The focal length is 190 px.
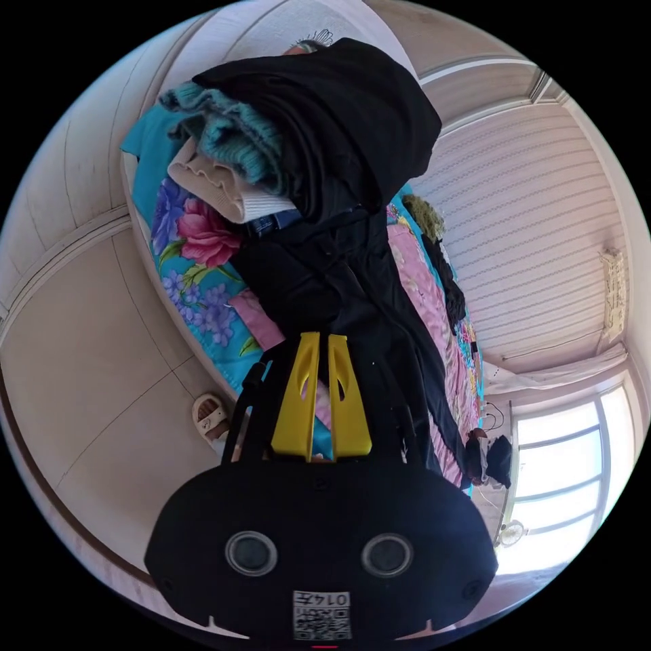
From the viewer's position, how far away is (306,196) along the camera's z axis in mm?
119

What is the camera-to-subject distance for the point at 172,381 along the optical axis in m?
0.530

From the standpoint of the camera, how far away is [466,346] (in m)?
1.142

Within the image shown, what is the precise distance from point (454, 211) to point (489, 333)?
4.714 ft

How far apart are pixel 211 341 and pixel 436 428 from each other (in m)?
0.611

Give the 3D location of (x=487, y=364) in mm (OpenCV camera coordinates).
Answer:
(1926, 387, 1794)

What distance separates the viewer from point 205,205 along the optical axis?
0.191 metres

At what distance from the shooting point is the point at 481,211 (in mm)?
1229

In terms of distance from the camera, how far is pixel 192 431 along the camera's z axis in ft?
1.711

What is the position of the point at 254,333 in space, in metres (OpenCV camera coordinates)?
(-0.084, 0.001, 0.213)

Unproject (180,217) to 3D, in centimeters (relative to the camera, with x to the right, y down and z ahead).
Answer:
(-19.6, -15.3, 18.1)

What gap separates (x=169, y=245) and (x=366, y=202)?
0.812 feet

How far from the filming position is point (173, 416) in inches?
19.49

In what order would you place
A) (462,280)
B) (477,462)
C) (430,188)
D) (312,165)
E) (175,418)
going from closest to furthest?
(312,165), (175,418), (477,462), (430,188), (462,280)

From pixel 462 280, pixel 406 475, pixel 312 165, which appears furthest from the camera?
pixel 462 280

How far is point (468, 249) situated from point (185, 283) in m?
2.211

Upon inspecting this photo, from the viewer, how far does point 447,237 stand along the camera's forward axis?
1.564 meters

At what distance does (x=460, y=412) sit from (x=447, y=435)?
288 mm

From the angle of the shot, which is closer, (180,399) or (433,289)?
(180,399)

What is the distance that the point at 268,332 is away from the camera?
0.218 m

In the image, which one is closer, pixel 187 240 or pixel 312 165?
pixel 312 165

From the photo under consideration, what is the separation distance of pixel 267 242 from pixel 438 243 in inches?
55.81
